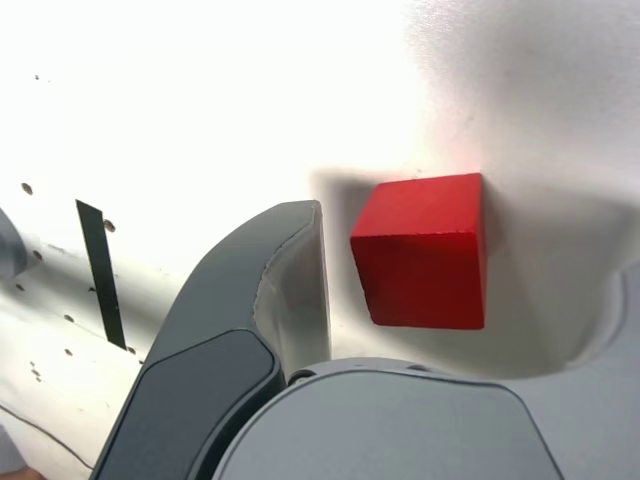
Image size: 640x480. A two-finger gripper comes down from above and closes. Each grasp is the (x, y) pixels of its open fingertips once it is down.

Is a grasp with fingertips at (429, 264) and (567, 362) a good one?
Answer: No

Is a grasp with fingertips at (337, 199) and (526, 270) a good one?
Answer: Yes

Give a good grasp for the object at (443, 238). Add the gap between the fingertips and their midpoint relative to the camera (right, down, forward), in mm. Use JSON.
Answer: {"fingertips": [[351, 183], [503, 285]], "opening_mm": 72, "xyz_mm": [44, -2, 152]}

